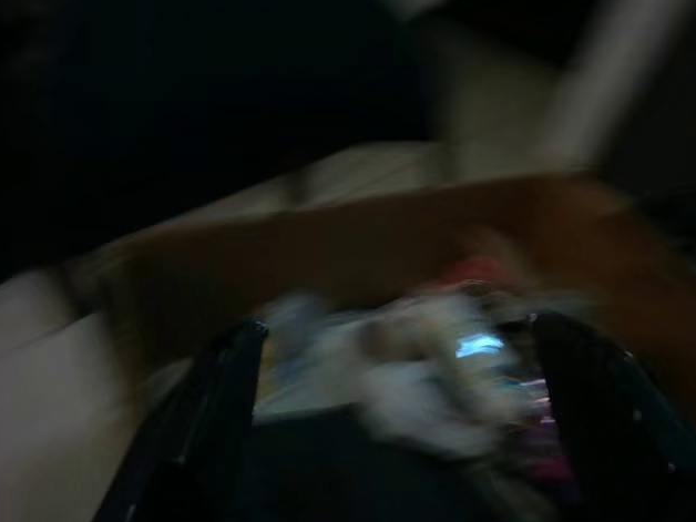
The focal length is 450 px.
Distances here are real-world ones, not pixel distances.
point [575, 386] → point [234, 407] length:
68 millimetres
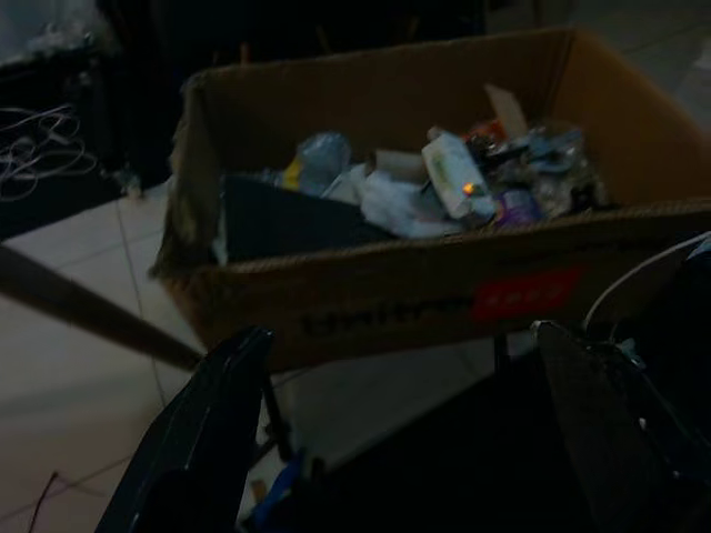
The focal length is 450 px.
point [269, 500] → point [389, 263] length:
598 millimetres
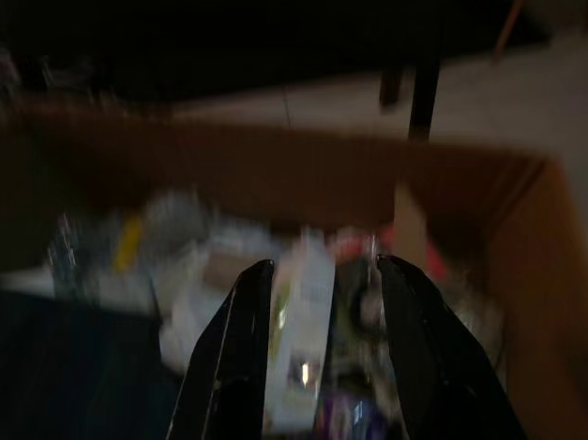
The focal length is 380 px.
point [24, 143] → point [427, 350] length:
402 millimetres
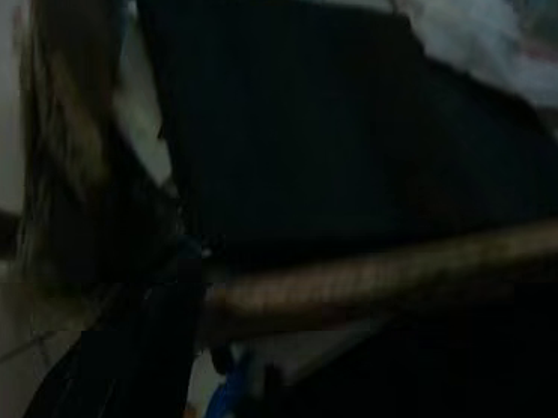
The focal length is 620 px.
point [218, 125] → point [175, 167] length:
26 millimetres
